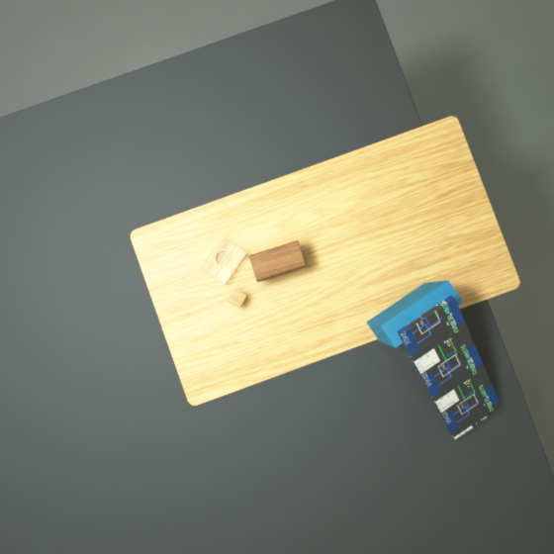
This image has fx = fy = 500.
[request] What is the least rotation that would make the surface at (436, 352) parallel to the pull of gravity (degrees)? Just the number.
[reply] 59
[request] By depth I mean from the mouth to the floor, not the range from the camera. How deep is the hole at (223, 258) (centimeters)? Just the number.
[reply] 0.8
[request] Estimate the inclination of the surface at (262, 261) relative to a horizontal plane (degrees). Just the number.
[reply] 0
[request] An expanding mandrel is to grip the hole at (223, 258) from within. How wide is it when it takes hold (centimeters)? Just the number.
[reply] 2.5
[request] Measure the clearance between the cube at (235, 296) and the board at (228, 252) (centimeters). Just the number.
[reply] 1.5
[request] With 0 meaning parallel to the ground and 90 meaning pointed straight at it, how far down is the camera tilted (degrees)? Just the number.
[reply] 88
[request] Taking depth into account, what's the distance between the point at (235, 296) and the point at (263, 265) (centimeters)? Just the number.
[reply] 7.3
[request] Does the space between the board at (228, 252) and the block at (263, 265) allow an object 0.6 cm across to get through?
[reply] Yes
